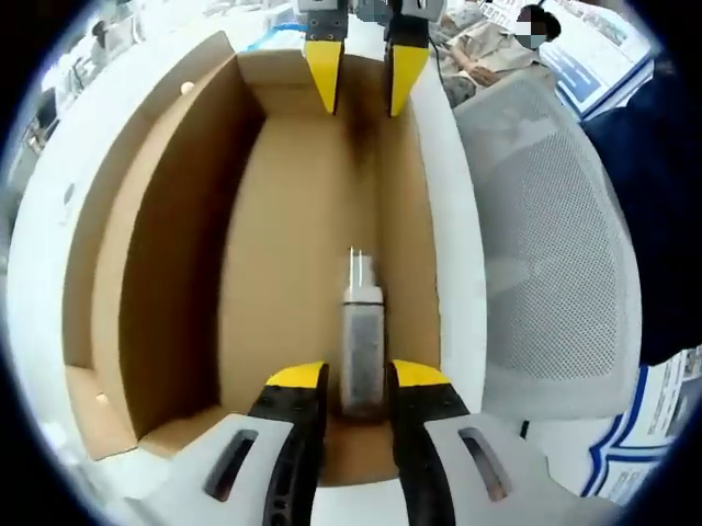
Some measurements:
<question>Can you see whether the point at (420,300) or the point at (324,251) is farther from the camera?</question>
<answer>the point at (324,251)</answer>
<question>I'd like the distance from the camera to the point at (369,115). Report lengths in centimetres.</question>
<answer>approximately 21.3 centimetres</answer>
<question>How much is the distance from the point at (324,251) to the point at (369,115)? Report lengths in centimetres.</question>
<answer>approximately 15.6 centimetres</answer>
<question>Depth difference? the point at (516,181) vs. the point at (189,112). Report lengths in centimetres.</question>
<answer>approximately 13.1 centimetres</answer>
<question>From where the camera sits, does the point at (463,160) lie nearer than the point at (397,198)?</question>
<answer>no</answer>
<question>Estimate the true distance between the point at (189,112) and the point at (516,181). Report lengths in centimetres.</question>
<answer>approximately 33.3 centimetres</answer>
